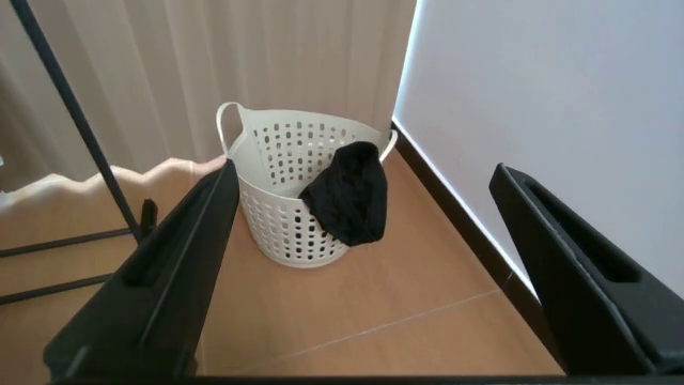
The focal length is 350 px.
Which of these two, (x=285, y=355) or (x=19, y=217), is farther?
(x=19, y=217)

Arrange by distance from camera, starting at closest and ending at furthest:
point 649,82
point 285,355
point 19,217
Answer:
point 649,82
point 285,355
point 19,217

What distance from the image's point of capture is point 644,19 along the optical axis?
1.967 ft

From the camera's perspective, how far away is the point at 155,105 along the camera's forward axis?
3.708 feet

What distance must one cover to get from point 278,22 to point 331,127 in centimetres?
37.4

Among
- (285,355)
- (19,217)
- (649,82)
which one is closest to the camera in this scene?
(649,82)

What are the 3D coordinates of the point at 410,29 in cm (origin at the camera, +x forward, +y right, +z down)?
(128.0, 25.9, -61.7)

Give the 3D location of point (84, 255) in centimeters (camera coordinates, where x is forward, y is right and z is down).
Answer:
(101.8, -76.3, 17.7)

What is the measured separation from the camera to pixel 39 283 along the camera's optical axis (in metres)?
0.941

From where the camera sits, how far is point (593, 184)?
28.86 inches

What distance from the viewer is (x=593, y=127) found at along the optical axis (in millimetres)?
714

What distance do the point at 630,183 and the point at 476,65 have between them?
0.518 meters

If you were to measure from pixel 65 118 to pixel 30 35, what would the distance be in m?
0.564

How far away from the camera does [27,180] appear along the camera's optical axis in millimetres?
1133

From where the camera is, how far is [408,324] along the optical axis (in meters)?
0.945

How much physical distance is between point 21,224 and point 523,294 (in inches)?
60.54

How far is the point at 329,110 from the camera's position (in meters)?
1.376

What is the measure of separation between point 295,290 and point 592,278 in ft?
3.073

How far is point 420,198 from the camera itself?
1.323 m

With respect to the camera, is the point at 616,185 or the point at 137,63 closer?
the point at 616,185

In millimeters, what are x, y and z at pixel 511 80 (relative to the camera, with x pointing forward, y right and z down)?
(892, 441, -298)

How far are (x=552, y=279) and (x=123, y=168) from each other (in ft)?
4.604

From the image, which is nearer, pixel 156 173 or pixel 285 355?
pixel 285 355
